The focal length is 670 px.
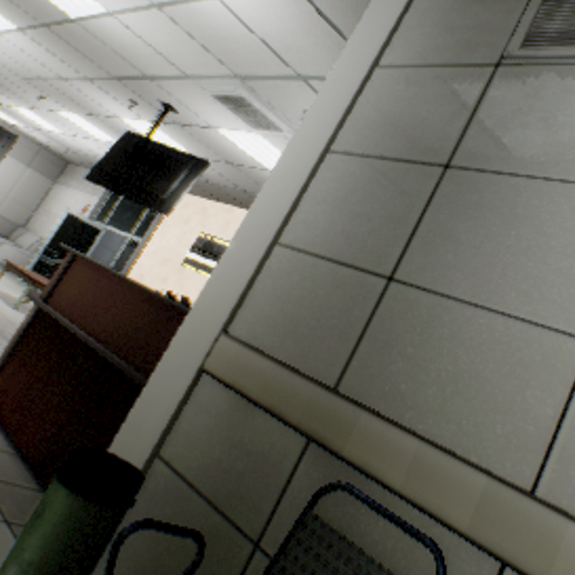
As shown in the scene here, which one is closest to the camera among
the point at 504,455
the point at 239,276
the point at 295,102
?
the point at 504,455

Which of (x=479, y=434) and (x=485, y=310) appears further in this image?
(x=485, y=310)

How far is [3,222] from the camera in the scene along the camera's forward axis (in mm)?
19920

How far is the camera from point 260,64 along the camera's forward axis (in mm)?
5744

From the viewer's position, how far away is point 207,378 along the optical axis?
9.61 feet

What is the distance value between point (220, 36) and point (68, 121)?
29.1ft

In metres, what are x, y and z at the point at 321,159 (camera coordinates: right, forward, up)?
(0.17, 3.04, 0.60)

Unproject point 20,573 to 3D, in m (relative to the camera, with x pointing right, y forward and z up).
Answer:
(-0.78, 2.34, -0.85)

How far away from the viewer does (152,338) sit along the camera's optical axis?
4.05 meters

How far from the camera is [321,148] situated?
306 cm

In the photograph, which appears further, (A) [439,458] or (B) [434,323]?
(B) [434,323]

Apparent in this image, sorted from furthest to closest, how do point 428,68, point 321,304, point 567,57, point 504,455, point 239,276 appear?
point 239,276
point 428,68
point 321,304
point 567,57
point 504,455

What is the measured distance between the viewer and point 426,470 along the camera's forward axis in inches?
77.0

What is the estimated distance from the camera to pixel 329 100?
10.5 ft

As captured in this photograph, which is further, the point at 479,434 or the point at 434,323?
the point at 434,323

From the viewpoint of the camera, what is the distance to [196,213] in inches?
555

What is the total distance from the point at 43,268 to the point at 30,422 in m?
12.6

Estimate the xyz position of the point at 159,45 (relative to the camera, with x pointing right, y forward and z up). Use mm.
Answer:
(-1236, 6659, 2415)

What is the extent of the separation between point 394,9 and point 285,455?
2.14 meters

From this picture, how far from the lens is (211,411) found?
9.24 ft

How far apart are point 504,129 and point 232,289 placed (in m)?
1.36

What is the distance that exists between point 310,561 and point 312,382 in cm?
57

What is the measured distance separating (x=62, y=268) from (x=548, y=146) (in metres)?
4.10
